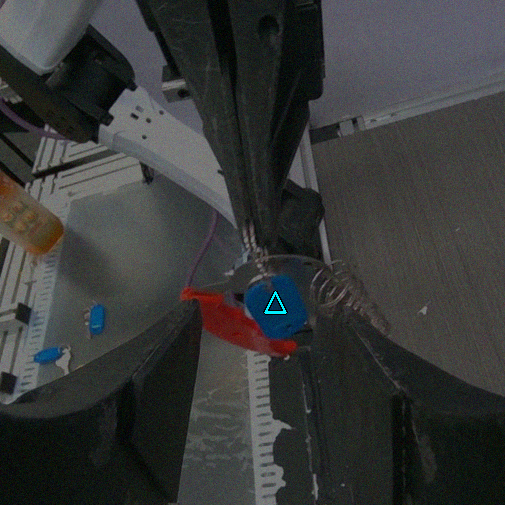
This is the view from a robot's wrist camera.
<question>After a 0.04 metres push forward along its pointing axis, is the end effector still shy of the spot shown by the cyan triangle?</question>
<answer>no</answer>
